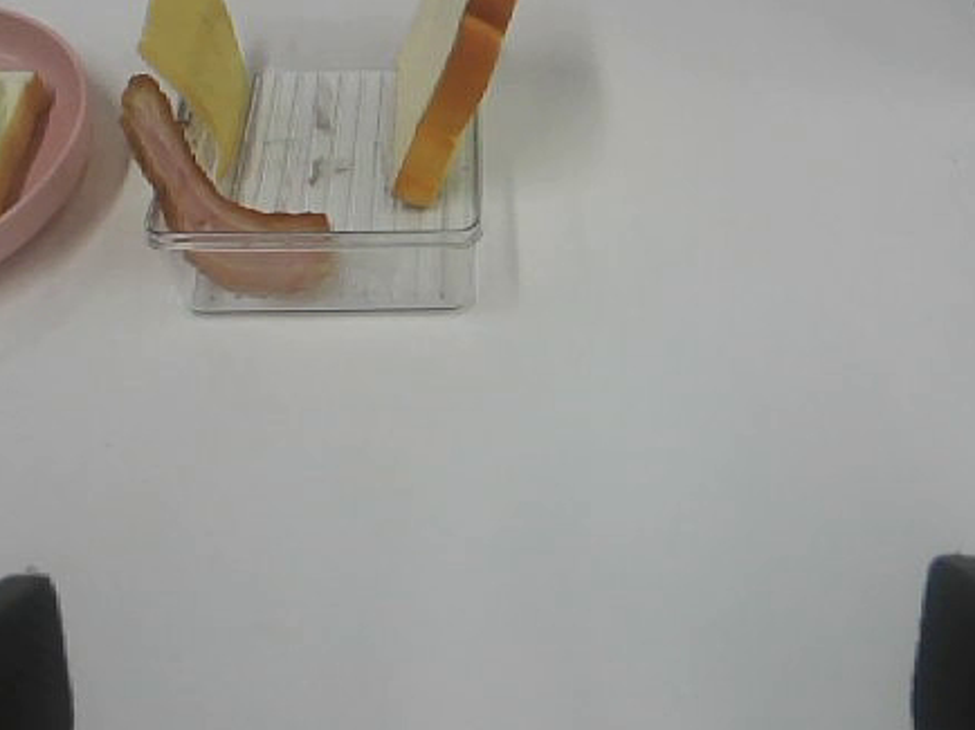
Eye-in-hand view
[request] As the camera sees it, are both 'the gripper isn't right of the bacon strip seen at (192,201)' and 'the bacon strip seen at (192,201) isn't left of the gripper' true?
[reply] no
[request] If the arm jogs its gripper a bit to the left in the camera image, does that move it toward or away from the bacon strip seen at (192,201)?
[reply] toward
